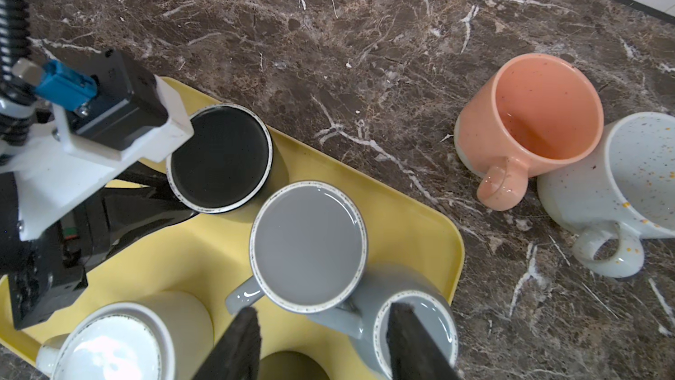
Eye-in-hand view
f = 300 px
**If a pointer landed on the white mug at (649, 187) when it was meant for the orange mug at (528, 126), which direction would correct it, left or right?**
left

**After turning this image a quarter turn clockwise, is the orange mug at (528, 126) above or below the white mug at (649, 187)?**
above

